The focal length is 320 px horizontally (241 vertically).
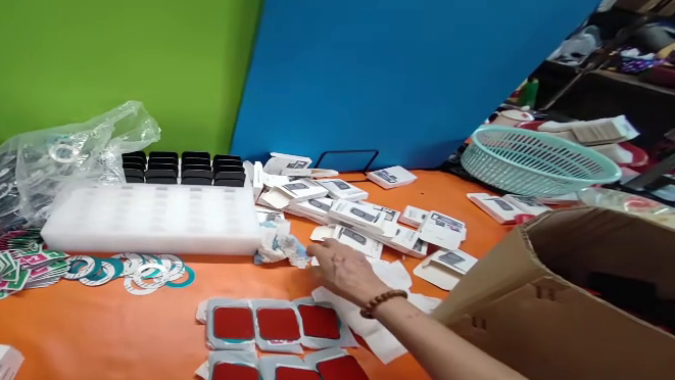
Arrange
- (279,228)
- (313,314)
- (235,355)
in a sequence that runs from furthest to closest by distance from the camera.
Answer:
(279,228) → (313,314) → (235,355)

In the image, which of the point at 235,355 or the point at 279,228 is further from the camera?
the point at 279,228

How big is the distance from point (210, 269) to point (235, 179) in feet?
0.766

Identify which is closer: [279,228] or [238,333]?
[238,333]

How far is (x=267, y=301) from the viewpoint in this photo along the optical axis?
0.456 meters

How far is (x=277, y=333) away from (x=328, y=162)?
0.540m

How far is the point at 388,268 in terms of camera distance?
21.85 inches

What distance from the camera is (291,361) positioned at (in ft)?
1.278

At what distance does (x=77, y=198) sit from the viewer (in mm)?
428

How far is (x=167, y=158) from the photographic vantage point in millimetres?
584

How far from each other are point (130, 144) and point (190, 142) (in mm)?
194

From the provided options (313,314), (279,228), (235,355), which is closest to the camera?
(235,355)

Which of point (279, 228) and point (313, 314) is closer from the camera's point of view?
point (313, 314)

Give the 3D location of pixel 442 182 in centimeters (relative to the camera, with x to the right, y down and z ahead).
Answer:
(24.5, -2.2, 101.2)

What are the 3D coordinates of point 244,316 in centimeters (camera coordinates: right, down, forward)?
(-11.6, 22.8, 41.6)

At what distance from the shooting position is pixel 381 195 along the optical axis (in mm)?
877

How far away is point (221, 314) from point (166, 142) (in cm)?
44.7

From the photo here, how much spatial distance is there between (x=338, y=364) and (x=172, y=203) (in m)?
0.392

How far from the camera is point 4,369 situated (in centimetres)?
22.1

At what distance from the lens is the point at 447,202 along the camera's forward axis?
0.918 meters

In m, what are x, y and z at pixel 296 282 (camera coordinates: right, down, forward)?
(-0.061, 0.197, 0.527)

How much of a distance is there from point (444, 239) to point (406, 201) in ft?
0.624

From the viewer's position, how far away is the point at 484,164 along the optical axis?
3.579 feet
